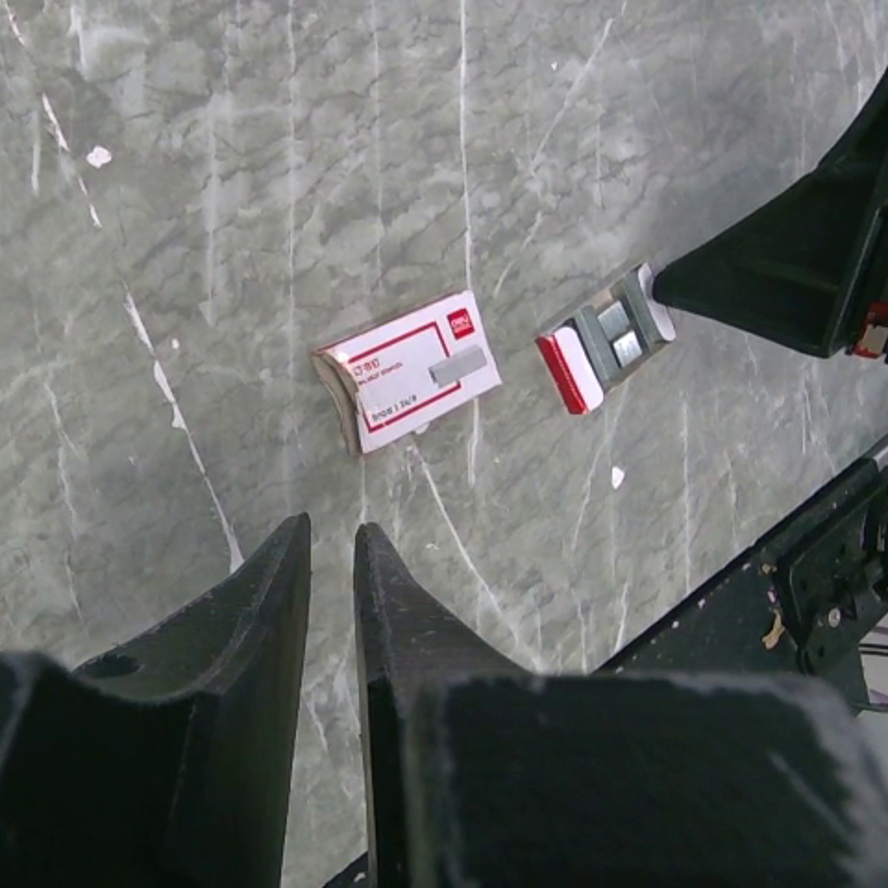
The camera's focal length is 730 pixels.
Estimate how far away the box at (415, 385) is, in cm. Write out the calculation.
True size ≈ 3.8 cm
Edge pixels: (390, 323), (430, 420)
Size in pixels = √((430 - 390)² + (420 - 323)²) = 105 px
Distance = focal length × true size / size in pixels = 730 × 3.8 / 105 = 26.4 cm
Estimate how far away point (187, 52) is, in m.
0.235
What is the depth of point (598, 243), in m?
0.322
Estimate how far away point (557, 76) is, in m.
0.312
